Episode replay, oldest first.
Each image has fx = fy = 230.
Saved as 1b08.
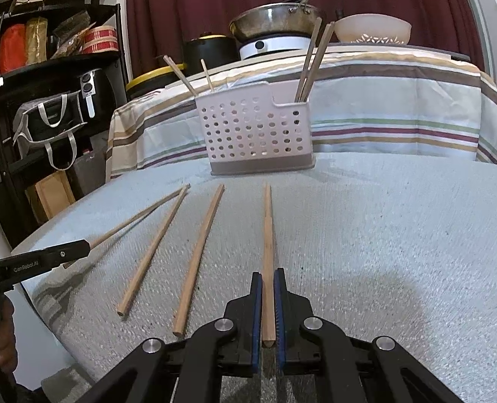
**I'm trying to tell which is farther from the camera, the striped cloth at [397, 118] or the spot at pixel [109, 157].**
The spot at pixel [109, 157].

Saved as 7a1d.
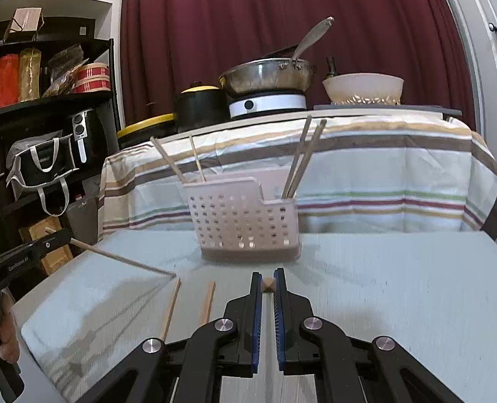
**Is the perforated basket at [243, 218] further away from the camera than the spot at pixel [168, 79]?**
Nope.

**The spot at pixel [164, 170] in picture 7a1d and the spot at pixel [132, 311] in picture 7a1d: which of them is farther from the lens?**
The spot at pixel [164, 170] in picture 7a1d.

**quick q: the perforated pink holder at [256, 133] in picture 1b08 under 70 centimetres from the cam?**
Yep.

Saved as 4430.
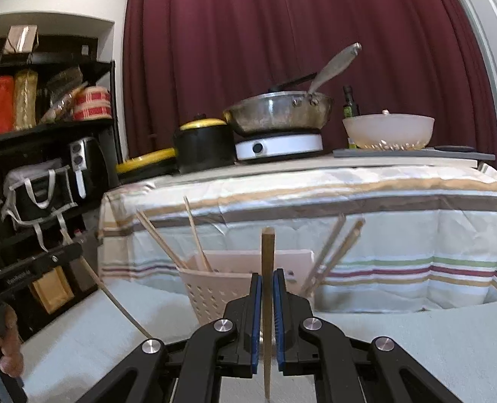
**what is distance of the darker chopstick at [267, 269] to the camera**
10.9 centimetres.

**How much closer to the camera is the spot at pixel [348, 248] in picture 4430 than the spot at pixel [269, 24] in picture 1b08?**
34.0 centimetres.

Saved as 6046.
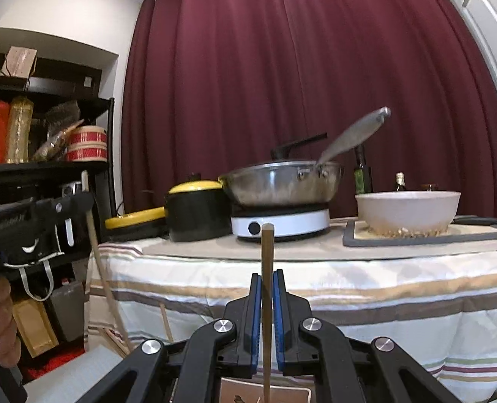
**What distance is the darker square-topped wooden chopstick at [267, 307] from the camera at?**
11.2 centimetres.

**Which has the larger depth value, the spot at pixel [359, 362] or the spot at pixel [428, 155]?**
The spot at pixel [428, 155].

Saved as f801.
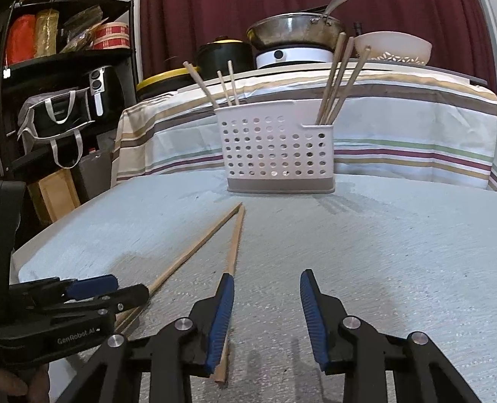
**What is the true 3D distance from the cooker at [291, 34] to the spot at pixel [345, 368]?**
71.5 centimetres.

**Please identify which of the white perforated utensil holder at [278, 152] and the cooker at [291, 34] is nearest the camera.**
The white perforated utensil holder.

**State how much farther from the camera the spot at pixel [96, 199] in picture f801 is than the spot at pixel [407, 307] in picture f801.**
39.5 centimetres.

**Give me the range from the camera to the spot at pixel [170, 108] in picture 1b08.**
64.7 centimetres.

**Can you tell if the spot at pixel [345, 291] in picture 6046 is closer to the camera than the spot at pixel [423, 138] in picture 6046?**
Yep.

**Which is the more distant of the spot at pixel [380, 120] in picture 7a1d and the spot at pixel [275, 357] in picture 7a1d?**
The spot at pixel [380, 120] in picture 7a1d.

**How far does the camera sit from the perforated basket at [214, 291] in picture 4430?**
28.8 centimetres.

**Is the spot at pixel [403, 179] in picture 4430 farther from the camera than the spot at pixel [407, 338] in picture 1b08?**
Yep.

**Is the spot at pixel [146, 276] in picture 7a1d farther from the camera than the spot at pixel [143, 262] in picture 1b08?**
Yep.

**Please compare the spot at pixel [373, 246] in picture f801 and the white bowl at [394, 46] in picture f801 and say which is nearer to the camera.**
The spot at pixel [373, 246] in picture f801.

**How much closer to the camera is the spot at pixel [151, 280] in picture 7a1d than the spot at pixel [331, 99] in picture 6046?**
39.7 centimetres.

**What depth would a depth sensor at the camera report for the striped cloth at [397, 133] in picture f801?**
41.0 centimetres.

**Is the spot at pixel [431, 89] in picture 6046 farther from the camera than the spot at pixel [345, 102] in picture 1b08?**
Yep.

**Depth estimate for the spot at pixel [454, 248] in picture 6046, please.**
27.4 centimetres.

